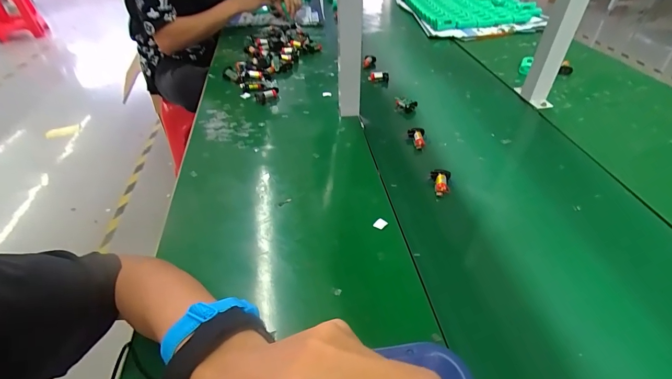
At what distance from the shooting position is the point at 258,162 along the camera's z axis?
0.612m

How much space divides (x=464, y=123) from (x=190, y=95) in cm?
70.6

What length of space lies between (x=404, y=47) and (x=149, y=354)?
128.7cm

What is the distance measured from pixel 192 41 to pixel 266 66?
383 millimetres

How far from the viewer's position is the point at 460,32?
3.738ft

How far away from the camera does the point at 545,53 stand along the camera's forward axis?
0.719 m

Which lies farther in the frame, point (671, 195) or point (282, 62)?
point (282, 62)

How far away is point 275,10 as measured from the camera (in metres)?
1.230

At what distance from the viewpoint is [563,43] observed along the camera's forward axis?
0.702m

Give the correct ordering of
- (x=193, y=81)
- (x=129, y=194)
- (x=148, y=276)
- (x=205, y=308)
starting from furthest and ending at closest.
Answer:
(x=129, y=194)
(x=193, y=81)
(x=148, y=276)
(x=205, y=308)

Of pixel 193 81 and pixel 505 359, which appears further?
pixel 193 81

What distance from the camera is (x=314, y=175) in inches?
23.00

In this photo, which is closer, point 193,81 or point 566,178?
point 566,178

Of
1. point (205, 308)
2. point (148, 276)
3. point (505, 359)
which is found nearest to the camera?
point (205, 308)

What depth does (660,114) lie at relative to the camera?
0.739 metres

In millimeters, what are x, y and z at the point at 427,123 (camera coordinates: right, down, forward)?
(192, -137, 717)

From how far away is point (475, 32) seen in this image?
1149mm

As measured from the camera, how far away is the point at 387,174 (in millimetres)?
614

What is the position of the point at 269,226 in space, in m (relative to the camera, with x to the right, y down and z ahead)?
(-0.097, 0.054, 0.500)

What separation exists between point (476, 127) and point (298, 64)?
1.707 feet

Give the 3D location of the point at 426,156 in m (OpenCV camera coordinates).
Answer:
(0.174, -0.064, 0.660)

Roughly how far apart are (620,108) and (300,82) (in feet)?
2.440

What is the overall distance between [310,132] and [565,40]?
552 millimetres
